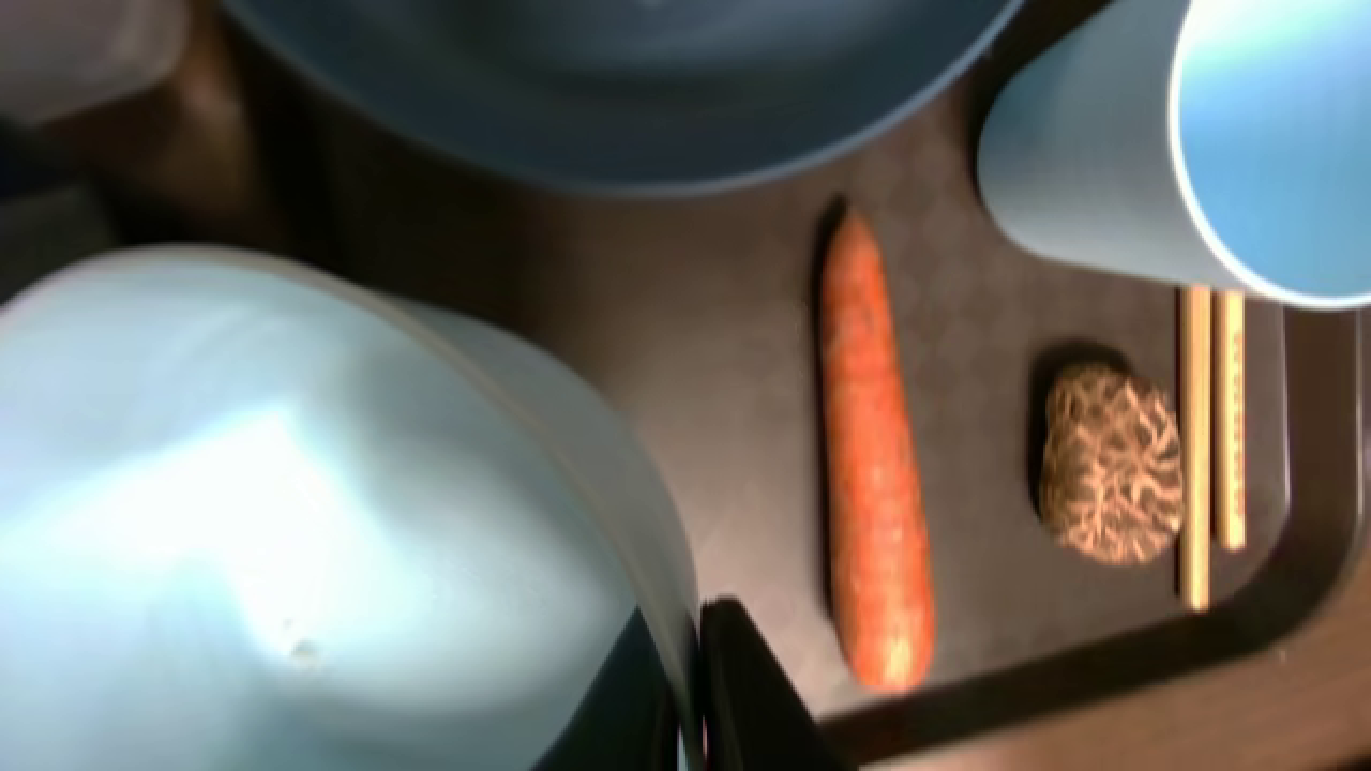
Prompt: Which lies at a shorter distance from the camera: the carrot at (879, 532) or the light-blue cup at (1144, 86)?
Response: the light-blue cup

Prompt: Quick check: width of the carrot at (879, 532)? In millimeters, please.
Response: 23 millimeters

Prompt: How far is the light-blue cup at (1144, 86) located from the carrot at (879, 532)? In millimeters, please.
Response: 115 millimeters

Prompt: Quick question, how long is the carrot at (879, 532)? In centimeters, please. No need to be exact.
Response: 13 centimeters

